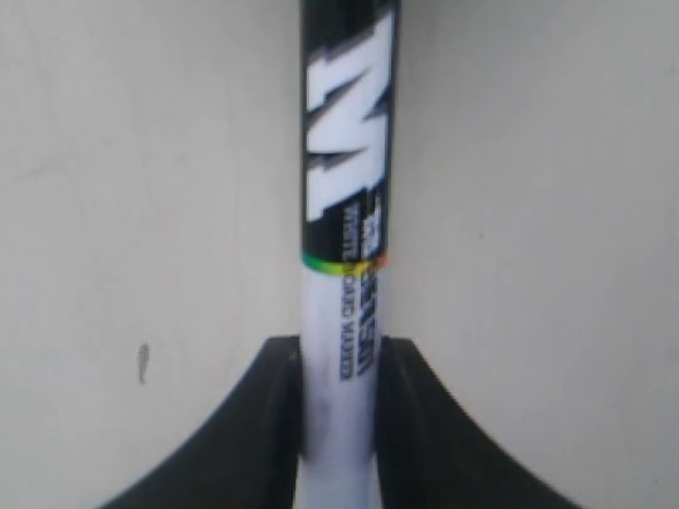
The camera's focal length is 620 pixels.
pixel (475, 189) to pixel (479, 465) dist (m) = 0.077
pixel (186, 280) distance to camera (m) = 0.146
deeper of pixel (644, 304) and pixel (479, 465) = pixel (644, 304)
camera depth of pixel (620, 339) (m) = 0.169
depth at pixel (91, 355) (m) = 0.156
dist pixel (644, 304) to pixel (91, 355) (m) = 0.141
